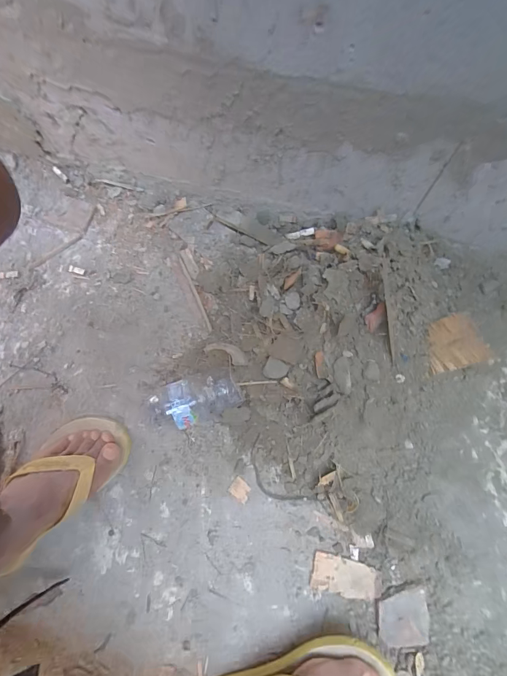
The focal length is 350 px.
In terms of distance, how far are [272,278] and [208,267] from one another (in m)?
0.104

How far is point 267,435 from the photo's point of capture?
462 mm

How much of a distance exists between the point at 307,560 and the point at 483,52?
1.809 feet

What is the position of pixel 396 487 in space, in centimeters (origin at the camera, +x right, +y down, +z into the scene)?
(17.7, 18.6, 42.9)

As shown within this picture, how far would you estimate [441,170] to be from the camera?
1.325 feet

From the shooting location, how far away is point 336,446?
426 mm

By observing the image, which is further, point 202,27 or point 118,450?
point 118,450

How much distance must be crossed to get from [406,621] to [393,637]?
0.025 metres

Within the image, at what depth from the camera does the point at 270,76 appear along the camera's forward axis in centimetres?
34.0

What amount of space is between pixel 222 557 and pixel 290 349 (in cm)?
27.7

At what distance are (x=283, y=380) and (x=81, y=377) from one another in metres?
0.290

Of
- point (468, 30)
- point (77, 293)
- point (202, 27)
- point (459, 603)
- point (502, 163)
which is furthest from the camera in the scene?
point (77, 293)

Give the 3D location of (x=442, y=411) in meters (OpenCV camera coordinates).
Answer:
(0.250, 0.098, 0.457)

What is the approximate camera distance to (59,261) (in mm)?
534

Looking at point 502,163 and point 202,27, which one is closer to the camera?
point 202,27

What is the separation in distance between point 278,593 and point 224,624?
0.245 ft

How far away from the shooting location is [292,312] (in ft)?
1.529

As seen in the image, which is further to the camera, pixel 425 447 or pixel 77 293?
pixel 77 293

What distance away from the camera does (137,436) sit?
1.554 feet

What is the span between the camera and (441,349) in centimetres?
42.3

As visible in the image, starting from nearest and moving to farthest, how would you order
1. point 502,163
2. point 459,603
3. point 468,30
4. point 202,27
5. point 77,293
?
point 468,30 → point 202,27 → point 502,163 → point 459,603 → point 77,293

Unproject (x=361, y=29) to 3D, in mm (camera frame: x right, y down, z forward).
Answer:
(90, -257, 288)

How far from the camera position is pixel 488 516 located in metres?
0.439
